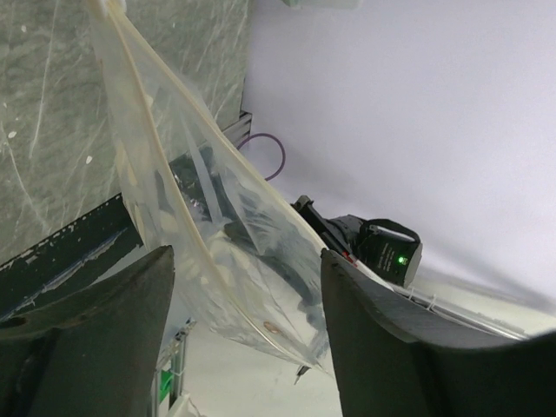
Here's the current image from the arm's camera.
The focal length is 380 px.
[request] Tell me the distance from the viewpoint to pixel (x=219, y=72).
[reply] 0.670 m.
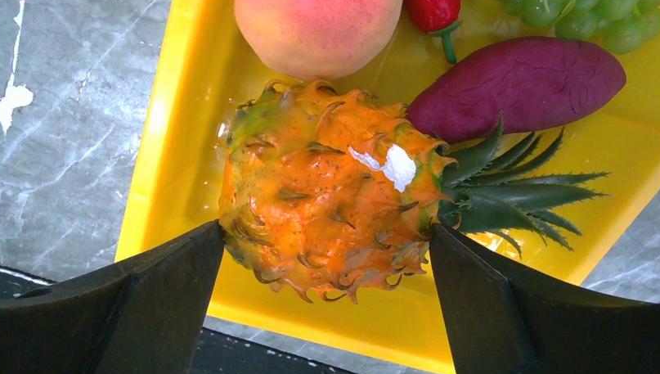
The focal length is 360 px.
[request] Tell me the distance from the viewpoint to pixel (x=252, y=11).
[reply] 0.138 m.
